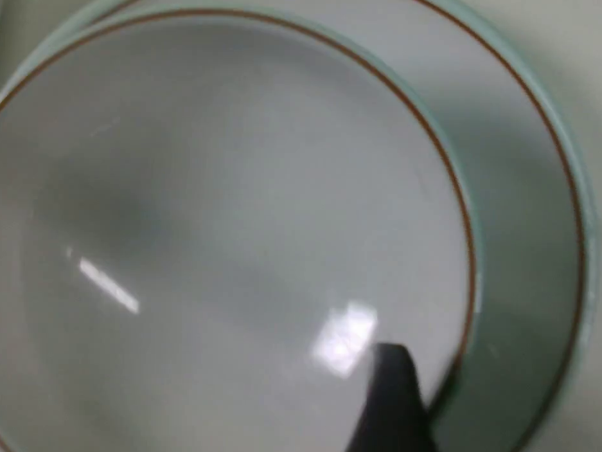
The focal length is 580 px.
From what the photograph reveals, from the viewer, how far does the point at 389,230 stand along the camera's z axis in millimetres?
170

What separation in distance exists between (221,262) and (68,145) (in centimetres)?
5.8

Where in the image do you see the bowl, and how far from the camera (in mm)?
[205, 218], 178 mm

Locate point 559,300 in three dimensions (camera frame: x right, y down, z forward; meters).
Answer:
(0.072, 0.021, 0.162)

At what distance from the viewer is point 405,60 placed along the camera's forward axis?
16.8 cm

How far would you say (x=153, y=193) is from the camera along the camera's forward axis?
7.07 inches

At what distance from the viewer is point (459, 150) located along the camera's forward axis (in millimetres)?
164

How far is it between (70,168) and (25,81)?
2.7cm

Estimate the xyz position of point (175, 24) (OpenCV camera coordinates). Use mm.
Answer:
(-34, -55, 162)

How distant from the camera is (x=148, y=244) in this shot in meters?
0.180

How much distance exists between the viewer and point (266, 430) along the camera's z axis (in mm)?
173

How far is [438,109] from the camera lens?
0.167m

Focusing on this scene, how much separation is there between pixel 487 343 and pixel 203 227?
0.296ft

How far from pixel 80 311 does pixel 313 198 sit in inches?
3.16

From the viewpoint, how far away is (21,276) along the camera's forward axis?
17.9cm

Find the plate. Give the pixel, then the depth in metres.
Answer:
(532, 186), 0.162 metres
